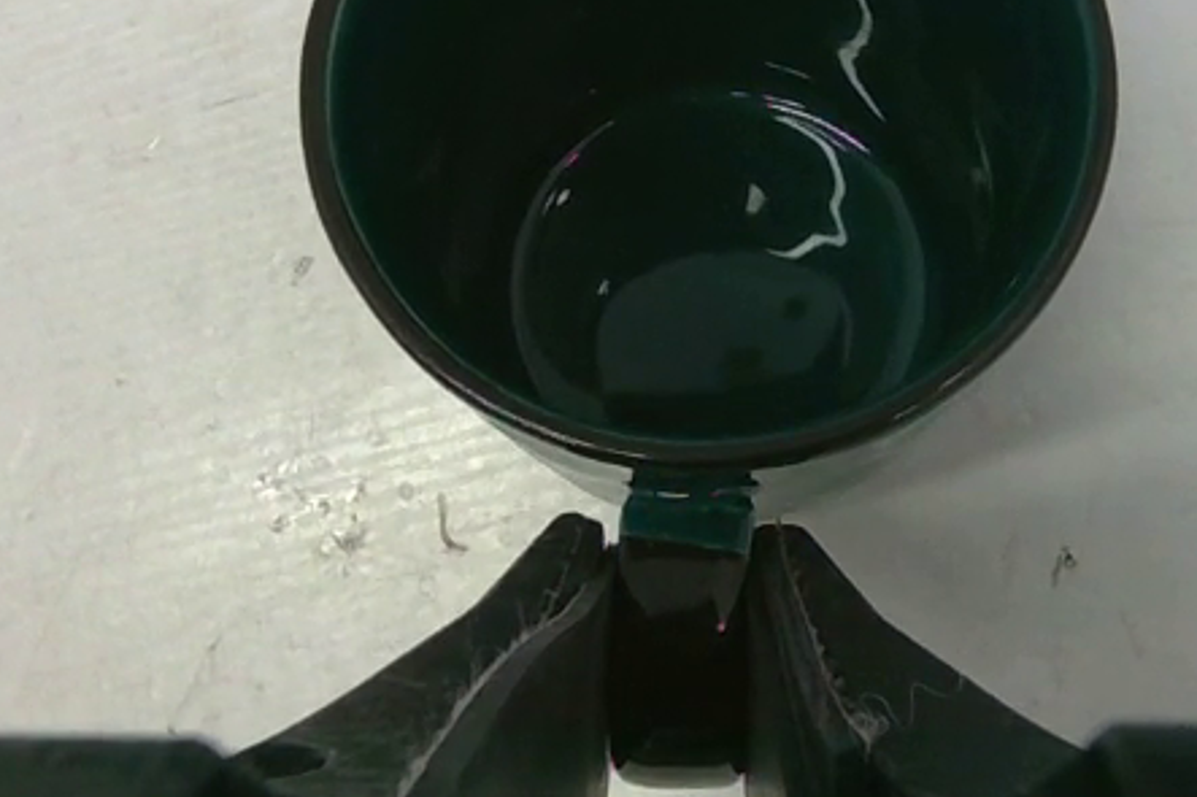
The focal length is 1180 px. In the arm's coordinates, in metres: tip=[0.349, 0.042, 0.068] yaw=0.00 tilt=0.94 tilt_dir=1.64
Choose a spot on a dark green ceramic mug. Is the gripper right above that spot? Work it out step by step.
Dark green ceramic mug: pixel (711, 106)
Where the gripper would land: (675, 547)
Gap right in the image ≈ 0.001 m
Gap up in the image ≈ 0.069 m
Image right, in the arm's axes = (cos(yaw), sin(yaw)) = (cos(0.00), sin(0.00)) = (1.000, 0.000)
Image up, in the arm's axes = (-sin(yaw), cos(yaw)) = (0.000, 1.000)
Move = gap right × image right + gap up × image up = 0.001 × (1.000, 0.000) + 0.069 × (0.000, 1.000) = (0.001, 0.069) m
New position = tip + move = (0.349, 0.042) + (0.001, 0.069) = (0.350, 0.111) m
Distance to move = √(0.001² + 0.069²) = 0.069 m
Lined up (within 0.02 m)? 0.069 ≥ 0.02, so no
